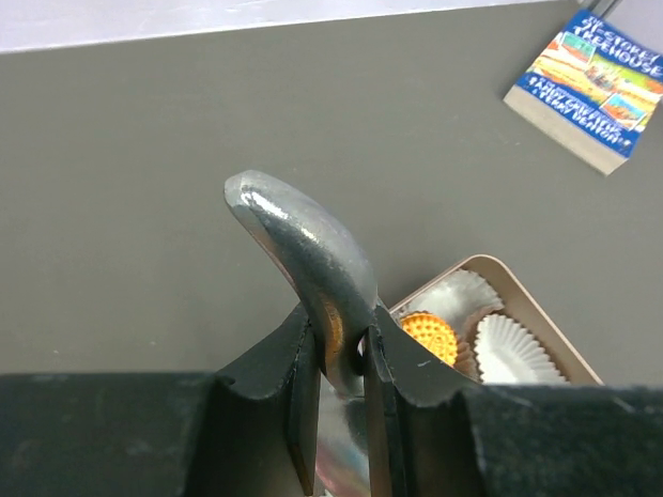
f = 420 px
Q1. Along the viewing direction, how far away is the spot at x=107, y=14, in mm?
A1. 347mm

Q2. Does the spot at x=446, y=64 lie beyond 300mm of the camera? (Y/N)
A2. Y

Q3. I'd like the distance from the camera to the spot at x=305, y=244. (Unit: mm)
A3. 88mm

